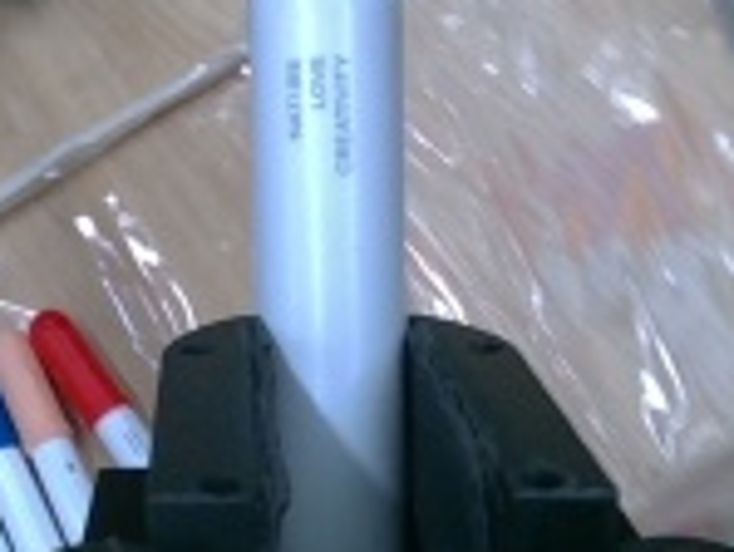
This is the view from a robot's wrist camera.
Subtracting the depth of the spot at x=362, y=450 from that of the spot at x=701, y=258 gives twenty-eight centimetres.
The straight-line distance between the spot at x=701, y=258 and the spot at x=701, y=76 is seven centimetres.
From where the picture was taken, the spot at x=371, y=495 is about ten centimetres away.
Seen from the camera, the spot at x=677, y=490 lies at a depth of thirty-five centimetres.
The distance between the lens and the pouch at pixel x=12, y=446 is thirty-four centimetres.
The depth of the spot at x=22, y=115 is forty centimetres.
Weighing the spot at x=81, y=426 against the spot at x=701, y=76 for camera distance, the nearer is the spot at x=81, y=426.
